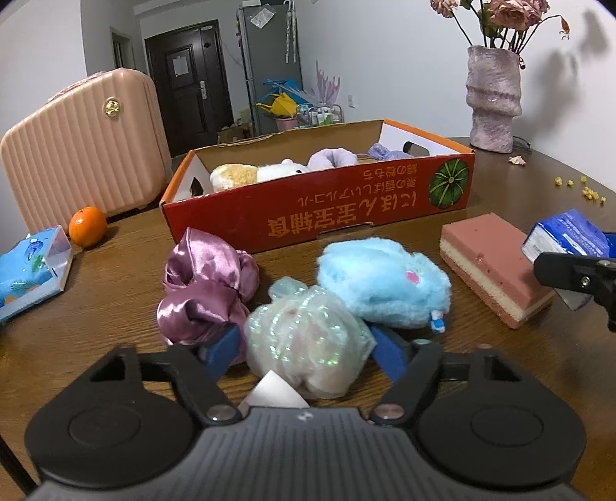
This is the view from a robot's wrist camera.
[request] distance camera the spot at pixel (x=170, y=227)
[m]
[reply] 0.231 meters
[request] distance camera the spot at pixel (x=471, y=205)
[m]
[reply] 0.310 meters
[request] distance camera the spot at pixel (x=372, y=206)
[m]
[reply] 0.271 meters
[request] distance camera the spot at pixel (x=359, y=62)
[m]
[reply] 1.386 meters
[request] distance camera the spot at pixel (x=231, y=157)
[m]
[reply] 0.421 meters
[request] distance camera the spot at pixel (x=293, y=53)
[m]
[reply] 2.359 meters
